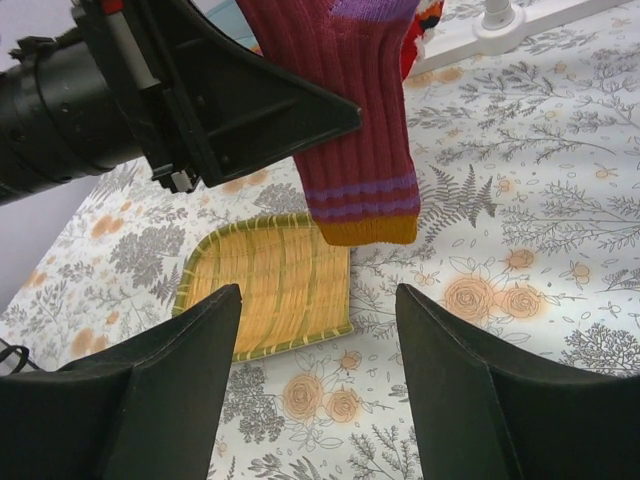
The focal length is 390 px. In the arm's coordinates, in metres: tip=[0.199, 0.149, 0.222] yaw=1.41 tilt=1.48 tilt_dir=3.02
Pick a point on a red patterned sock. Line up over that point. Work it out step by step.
Red patterned sock: at (341, 44)
Going straight down, the gripper lands at: (435, 406)
Offset right in the image ≈ 0.024 m (measured parallel to the ground, though from here the point appears left of the landing spot)
Offset up in the image ≈ 0.121 m
Image right, in the arm's axes = (cos(yaw), sin(yaw)) = (cos(1.41), sin(1.41)) = (0.160, 0.987)
Image up, in the arm's axes = (-sin(yaw), cos(yaw)) = (-0.987, 0.160)
Move = offset right · image right + offset up · image up = 0.024 · (0.160, 0.987) + 0.121 · (-0.987, 0.160) = (-0.116, 0.043) m
Goal = tip + move = (0.199, 0.149) + (-0.116, 0.043) = (0.083, 0.192) m
Length of the move = √((-0.116)² + 0.043²) = 0.124 m
Lined up before the move (within 0.02 m)? 0.124 ≥ 0.02, so no
